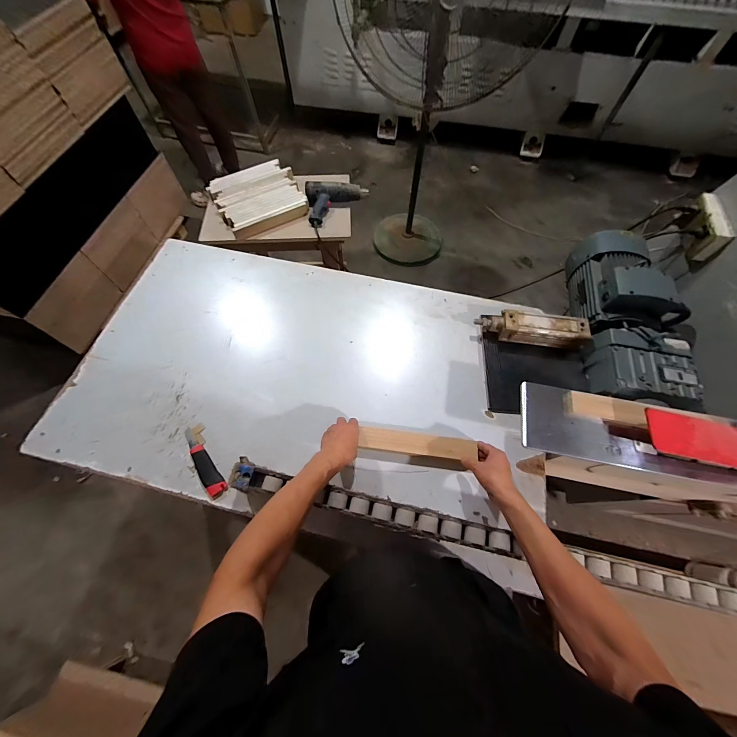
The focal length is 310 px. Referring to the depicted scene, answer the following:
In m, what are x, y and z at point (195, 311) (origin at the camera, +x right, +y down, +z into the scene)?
(-0.494, -0.163, 0.880)

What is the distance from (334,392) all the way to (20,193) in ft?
4.903

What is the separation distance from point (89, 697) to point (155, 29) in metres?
2.856

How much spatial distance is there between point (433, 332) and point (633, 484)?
0.647m

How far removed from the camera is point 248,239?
1.206 metres

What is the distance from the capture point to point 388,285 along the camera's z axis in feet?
3.038

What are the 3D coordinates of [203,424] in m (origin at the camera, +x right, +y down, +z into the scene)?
(-0.398, 0.135, 0.748)

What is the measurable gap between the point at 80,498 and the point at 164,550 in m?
0.438

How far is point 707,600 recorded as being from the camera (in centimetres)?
50.4

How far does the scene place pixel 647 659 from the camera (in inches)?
13.45

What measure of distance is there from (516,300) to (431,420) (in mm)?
1374

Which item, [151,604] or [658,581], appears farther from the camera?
[151,604]

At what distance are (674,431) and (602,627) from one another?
1.264 feet

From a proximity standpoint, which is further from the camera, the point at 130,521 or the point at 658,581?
the point at 130,521

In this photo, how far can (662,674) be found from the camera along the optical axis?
0.329m

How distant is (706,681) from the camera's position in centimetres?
101.1

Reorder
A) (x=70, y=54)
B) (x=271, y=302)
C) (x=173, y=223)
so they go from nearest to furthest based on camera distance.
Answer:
(x=271, y=302) < (x=70, y=54) < (x=173, y=223)

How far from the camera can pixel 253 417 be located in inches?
29.77

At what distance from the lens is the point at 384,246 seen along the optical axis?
6.909 ft

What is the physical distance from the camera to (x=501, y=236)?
2.084 meters

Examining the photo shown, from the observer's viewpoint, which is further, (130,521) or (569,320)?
(130,521)

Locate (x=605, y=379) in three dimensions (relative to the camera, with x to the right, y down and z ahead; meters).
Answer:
(0.563, 0.026, 0.733)

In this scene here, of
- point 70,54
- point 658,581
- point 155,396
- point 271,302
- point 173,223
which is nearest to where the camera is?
point 658,581
